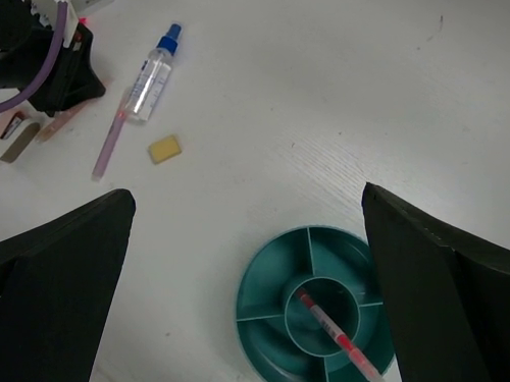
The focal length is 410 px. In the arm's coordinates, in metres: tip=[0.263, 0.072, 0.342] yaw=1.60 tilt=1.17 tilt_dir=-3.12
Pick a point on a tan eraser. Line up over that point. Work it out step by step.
Tan eraser: pixel (164, 149)
Spot straight below the gripper: (256, 244)
Gap right in the image ≈ -0.107 m
Gap up in the image ≈ 0.108 m
Image right, in the arm's axes = (cos(yaw), sin(yaw)) = (cos(1.60), sin(1.60)) = (-0.029, 1.000)
Image up, in the arm's axes = (-sin(yaw), cos(yaw)) = (-1.000, -0.029)
Move = gap right · image right + gap up · image up = -0.107 · (-0.029, 1.000) + 0.108 · (-1.000, -0.029) = (-0.105, -0.110) m
Target = tip + move = (0.263, 0.072) + (-0.105, -0.110) = (0.158, -0.038) m
Length of the move = √((-0.105)² + (-0.110)²) = 0.152 m
Lined up before the move (within 0.02 m)? 0.152 ≥ 0.02, so no
